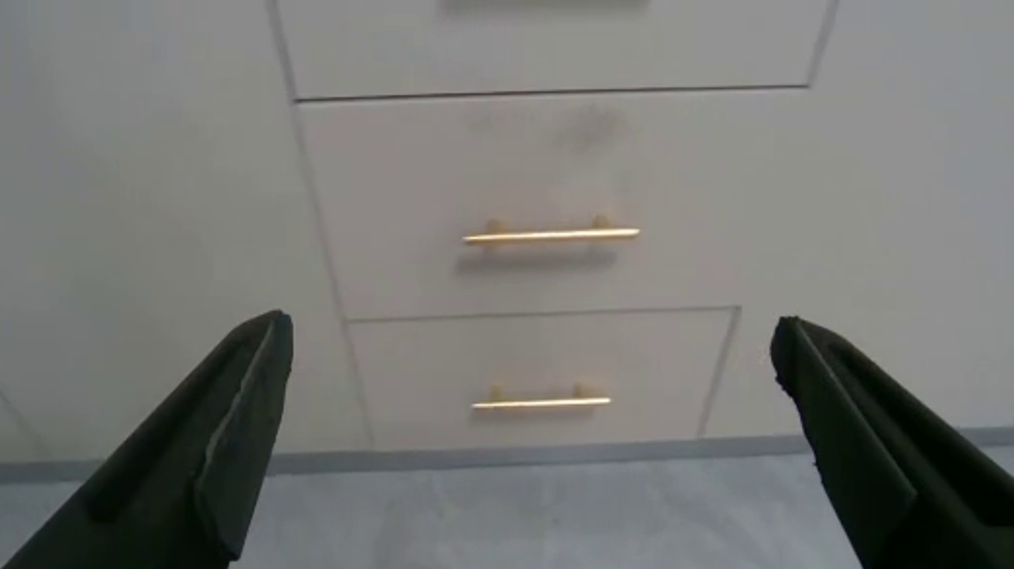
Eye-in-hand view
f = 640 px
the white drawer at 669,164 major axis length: 43.4 cm.
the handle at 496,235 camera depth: 59.9 cm.
